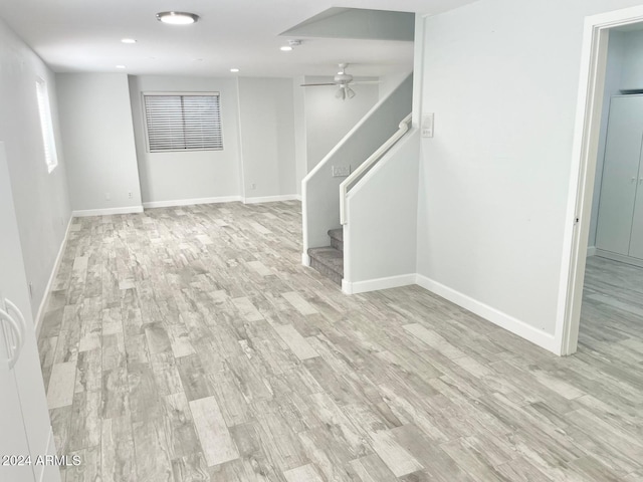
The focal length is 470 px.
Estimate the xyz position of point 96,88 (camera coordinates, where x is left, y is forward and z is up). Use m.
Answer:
(3.81, 7.94, 2.58)

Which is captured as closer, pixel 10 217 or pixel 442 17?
pixel 10 217

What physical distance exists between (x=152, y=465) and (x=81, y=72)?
7.49 meters

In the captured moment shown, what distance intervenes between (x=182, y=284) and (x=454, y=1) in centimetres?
345

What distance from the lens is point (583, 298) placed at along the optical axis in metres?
4.11

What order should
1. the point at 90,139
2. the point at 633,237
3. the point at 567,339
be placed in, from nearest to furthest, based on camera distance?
1. the point at 567,339
2. the point at 633,237
3. the point at 90,139

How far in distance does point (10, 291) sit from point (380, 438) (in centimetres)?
172

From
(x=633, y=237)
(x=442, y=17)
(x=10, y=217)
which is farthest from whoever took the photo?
(x=633, y=237)

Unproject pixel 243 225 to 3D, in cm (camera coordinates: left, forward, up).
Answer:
(123, 741, 25)

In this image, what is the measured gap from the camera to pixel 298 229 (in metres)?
7.11

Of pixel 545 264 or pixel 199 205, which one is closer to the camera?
pixel 545 264

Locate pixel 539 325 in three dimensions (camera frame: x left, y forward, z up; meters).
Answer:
(-1.50, 3.23, -0.59)

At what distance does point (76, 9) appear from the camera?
11.6 ft

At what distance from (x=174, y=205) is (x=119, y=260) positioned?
375 cm

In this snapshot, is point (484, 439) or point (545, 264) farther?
point (545, 264)

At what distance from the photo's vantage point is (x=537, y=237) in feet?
10.5

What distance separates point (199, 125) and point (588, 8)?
299 inches

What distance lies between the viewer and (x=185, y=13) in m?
3.71

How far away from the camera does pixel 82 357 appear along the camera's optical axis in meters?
3.19

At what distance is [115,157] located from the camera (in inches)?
325

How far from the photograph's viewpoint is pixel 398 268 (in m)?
4.48

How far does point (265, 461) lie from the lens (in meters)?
2.16

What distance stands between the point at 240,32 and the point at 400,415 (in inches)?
149
